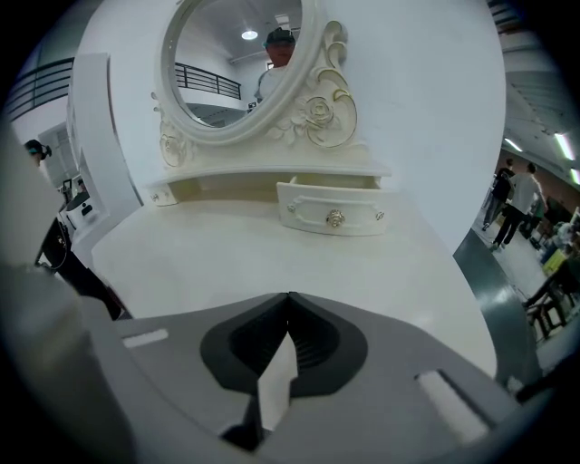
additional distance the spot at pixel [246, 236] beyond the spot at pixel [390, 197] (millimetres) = 56
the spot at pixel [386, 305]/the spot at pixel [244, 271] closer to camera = spot at pixel [386, 305]
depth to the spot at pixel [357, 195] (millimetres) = 172
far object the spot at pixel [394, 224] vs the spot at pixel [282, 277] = spot at pixel [394, 224]
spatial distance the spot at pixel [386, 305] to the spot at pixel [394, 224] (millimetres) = 171
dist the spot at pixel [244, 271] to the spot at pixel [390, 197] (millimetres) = 235
